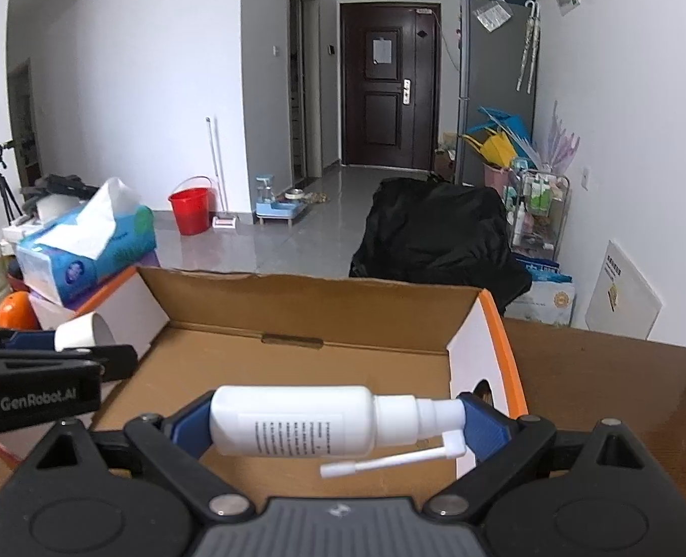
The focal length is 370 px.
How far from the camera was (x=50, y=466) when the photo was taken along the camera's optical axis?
2.25 inches

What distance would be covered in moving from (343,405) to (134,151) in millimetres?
3301

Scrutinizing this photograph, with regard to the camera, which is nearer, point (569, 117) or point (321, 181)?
point (569, 117)

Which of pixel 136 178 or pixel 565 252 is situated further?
pixel 136 178

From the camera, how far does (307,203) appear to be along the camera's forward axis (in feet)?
9.662

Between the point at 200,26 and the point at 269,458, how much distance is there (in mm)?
2836

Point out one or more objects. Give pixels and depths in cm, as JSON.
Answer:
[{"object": "white spray bottle", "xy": [299, 420], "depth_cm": 11.1}, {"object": "brown wooden table", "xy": [591, 387], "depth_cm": 27.2}, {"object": "tape roll", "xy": [81, 332], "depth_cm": 16.1}]

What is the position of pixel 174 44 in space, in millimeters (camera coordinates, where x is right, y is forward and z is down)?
(-1229, 2166, -1759)

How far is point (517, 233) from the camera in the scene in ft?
5.500

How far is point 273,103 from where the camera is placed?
276.8cm

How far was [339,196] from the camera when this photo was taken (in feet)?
11.167

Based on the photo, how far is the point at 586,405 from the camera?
0.254 meters

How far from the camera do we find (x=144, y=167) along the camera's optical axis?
2723 millimetres

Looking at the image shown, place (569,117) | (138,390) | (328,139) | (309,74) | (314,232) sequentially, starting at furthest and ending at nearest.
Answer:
(328,139)
(309,74)
(314,232)
(569,117)
(138,390)

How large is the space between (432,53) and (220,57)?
2.611 metres

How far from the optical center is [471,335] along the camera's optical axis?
0.273 m

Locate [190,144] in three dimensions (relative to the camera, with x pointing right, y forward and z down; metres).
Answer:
(-1.140, 2.534, -1.030)

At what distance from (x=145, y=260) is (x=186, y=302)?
0.262 ft
